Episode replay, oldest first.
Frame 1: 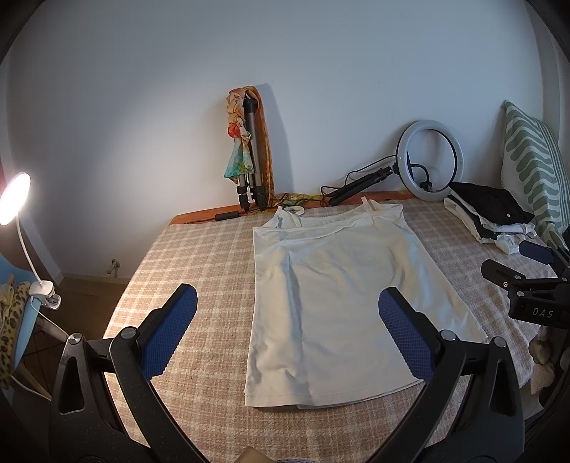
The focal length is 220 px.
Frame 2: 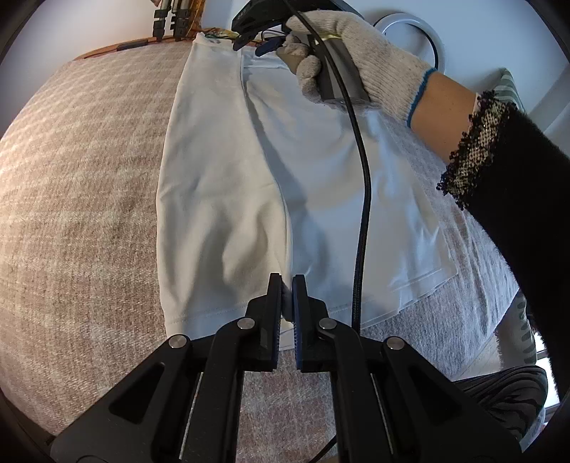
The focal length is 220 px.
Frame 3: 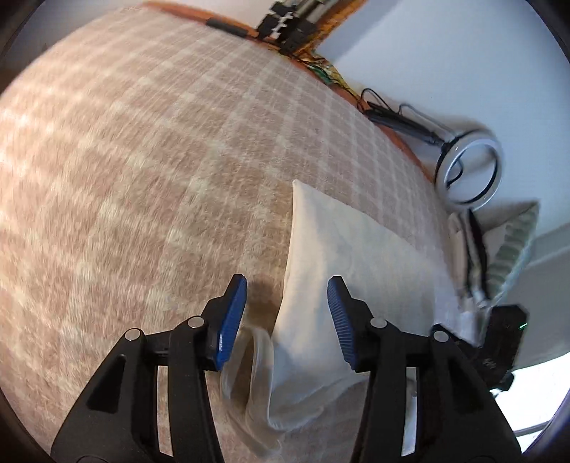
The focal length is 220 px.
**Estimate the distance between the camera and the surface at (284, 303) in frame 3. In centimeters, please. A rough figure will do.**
approximately 14cm

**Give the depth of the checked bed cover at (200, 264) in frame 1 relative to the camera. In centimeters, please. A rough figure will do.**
approximately 44cm

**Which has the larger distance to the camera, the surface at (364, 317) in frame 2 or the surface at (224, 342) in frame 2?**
the surface at (364, 317) in frame 2

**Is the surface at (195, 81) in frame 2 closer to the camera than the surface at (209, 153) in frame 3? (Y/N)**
N

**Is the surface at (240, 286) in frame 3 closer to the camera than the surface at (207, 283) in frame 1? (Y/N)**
Y

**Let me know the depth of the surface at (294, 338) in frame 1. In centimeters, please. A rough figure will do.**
approximately 26cm

